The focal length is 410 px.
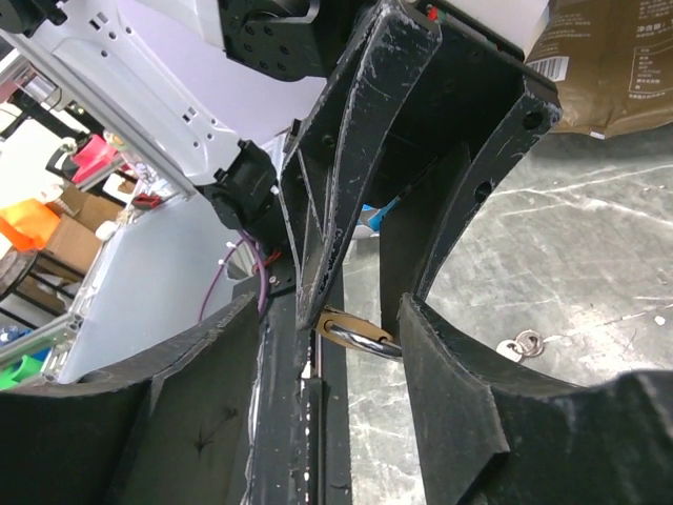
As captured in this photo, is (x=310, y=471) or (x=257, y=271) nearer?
(x=310, y=471)

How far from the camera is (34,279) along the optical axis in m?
1.953

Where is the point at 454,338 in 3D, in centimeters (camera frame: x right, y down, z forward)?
(2.7, 2.1, 9.9)

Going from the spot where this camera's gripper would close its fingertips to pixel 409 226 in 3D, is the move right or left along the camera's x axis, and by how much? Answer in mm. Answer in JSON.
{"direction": "right", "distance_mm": 36}

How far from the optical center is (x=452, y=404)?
7.7cm

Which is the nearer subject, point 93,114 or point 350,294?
point 350,294

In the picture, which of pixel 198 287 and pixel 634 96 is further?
pixel 198 287

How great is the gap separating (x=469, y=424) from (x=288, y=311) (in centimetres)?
43.3

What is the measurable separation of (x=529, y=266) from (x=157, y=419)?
358 mm

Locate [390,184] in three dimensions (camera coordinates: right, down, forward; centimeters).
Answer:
(2.3, -3.3, 20.9)

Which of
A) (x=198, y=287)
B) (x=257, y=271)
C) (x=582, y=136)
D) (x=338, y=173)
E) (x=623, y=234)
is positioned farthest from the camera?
(x=198, y=287)

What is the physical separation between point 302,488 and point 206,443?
0.305 metres

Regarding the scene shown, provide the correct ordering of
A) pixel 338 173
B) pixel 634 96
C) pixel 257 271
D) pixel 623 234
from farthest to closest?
pixel 257 271 > pixel 634 96 > pixel 623 234 > pixel 338 173

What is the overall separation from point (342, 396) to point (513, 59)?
12.77 inches

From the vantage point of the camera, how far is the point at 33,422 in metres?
0.046

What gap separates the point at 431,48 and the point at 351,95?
30mm

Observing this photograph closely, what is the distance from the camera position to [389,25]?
131mm

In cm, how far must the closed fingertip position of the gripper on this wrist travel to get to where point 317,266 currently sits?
2.1

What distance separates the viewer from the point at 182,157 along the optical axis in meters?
0.443

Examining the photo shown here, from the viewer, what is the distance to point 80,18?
0.347 m

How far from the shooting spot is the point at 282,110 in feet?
2.506

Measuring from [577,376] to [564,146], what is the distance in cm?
24.6

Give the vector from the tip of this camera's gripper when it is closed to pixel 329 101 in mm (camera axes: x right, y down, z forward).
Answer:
(0, -78, 15)

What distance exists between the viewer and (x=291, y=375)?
1.416 ft

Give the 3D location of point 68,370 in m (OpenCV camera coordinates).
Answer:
(-0.457, 0.200, 0.678)

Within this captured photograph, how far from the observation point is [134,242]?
0.856 meters

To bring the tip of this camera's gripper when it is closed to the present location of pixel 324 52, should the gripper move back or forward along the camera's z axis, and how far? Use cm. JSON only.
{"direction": "forward", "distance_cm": 9.3}
